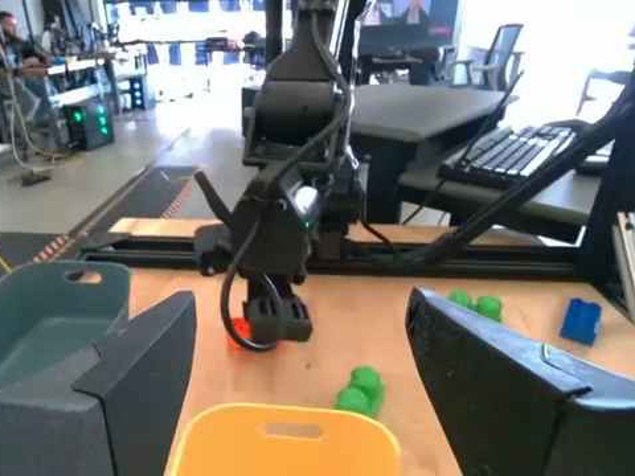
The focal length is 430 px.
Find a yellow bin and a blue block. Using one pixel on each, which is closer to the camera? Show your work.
Yellow bin: at (245, 440), depth ~ 32.0 cm
Blue block: at (582, 316), depth ~ 49.6 cm
Compare the depths: 32.0 < 49.6
Answer: yellow bin
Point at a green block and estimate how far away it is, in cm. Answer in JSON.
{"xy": [363, 394], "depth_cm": 38.2}
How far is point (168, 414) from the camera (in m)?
0.089
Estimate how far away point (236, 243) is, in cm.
32.4
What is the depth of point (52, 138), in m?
4.165
